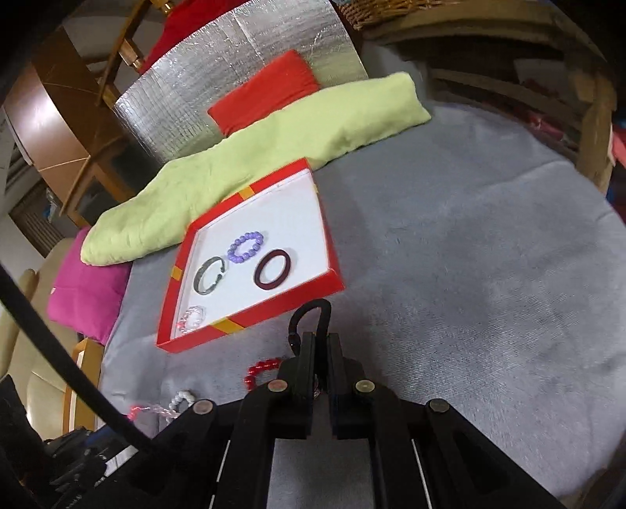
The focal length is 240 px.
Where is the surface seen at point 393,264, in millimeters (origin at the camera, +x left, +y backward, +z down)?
(-70, -214, -11)

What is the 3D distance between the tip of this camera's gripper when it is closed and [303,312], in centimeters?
3.1

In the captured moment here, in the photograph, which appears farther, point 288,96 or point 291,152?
point 288,96

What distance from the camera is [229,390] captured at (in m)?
0.207

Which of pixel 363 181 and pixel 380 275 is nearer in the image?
pixel 380 275

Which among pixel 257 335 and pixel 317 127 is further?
pixel 317 127

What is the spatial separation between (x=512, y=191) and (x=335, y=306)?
0.241m

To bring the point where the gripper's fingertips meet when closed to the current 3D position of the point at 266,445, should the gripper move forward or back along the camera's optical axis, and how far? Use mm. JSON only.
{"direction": "back", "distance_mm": 75}

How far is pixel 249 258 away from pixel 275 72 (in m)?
0.760

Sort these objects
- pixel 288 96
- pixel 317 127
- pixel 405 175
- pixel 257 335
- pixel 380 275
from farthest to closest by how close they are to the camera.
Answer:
pixel 288 96, pixel 317 127, pixel 405 175, pixel 257 335, pixel 380 275

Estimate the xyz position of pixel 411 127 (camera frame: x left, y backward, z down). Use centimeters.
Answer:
(-17.3, -36.0, -27.4)

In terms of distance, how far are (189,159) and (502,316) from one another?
0.819m

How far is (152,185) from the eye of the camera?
1.932 feet

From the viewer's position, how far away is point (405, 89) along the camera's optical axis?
0.978 ft

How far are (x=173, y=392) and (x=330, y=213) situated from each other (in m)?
0.307

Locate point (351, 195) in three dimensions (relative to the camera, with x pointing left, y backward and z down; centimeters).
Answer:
(-4.5, -30.4, -10.6)

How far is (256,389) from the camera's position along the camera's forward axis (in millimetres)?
79

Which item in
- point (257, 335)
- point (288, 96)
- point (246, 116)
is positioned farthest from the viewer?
point (246, 116)

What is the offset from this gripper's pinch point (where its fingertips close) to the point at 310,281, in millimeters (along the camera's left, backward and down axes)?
(7, -74, -32)

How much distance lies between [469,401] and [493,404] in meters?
0.019

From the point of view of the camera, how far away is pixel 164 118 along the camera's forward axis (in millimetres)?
695

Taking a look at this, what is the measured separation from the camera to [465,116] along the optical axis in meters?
0.300

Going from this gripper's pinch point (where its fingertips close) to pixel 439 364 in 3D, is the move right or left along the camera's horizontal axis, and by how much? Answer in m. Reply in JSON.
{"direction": "right", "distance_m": 0.085}

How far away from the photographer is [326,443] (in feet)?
0.479

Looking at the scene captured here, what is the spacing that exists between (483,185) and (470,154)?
78 millimetres

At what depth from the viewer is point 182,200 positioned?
0.405 m

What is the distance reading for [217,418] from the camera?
6.5 cm
